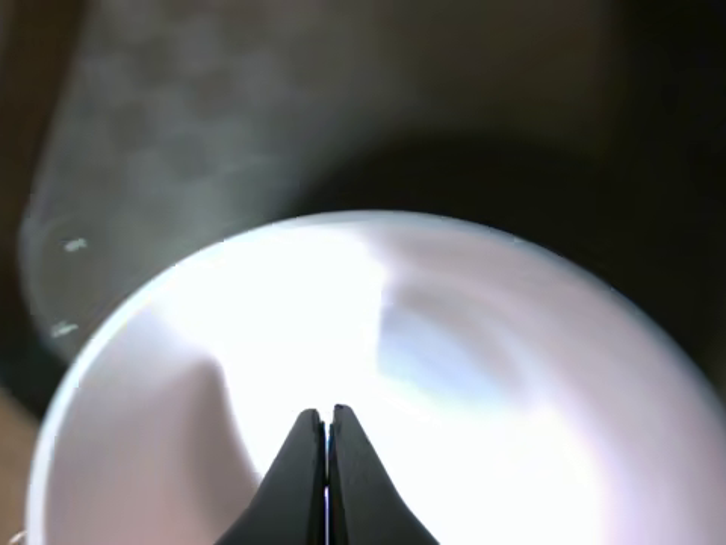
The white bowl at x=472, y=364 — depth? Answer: Seen from the camera, the white bowl at x=472, y=364 lies at a depth of 125 mm.
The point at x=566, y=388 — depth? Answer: Seen from the camera, the point at x=566, y=388 lies at a depth of 121 mm.
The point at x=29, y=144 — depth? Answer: Seen from the camera, the point at x=29, y=144 lies at a depth of 126 mm.
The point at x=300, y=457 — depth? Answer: Seen from the camera, the point at x=300, y=457 lies at a depth of 72 mm.
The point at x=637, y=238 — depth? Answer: Seen from the camera, the point at x=637, y=238 lies at a depth of 115 mm.
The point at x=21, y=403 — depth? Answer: Seen from the camera, the point at x=21, y=403 lies at a depth of 138 mm.
